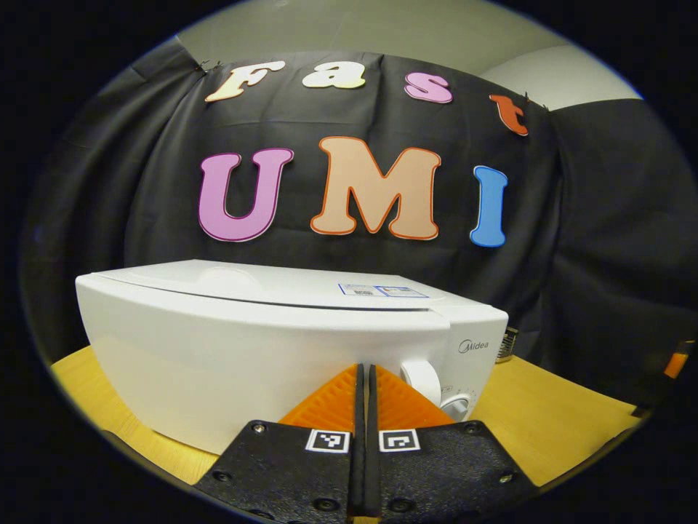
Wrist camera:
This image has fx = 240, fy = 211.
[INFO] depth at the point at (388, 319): 6 in
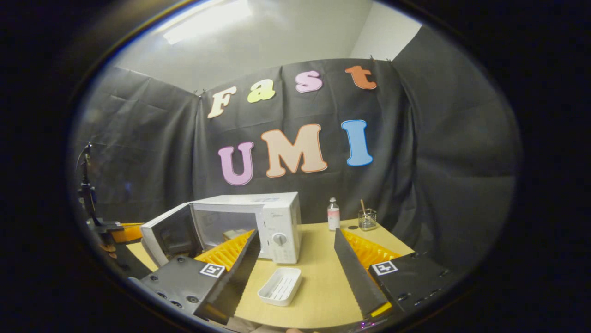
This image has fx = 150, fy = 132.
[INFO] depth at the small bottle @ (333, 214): 28 in
